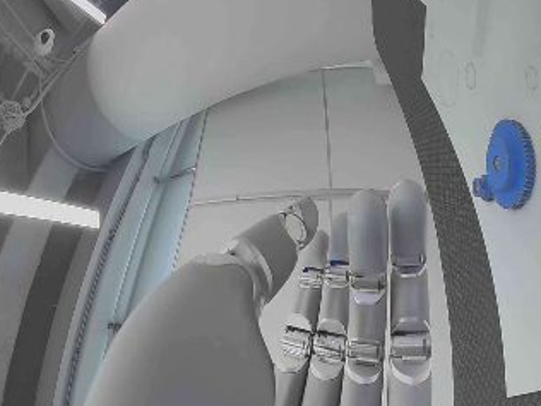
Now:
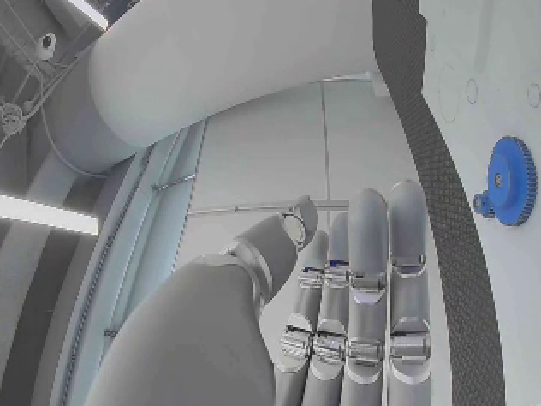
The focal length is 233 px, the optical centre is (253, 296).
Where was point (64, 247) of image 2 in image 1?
[66, 242]
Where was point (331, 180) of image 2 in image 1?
[332, 171]
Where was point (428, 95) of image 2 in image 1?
[428, 80]
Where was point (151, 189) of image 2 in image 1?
[152, 181]
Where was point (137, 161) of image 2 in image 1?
[138, 154]
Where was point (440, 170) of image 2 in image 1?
[440, 156]
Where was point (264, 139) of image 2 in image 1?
[265, 129]
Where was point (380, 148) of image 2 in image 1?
[382, 136]
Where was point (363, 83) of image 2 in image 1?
[364, 70]
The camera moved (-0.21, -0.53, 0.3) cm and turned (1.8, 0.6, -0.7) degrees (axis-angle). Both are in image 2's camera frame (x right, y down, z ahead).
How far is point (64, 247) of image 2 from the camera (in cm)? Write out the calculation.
In image 1: (66, 242)
Lens distortion: too large to triangulate
Estimated depth ≈ 154.9 cm
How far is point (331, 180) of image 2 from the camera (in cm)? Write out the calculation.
In image 1: (332, 171)
Lens distortion: too large to triangulate
Estimated depth ≈ 118.3 cm
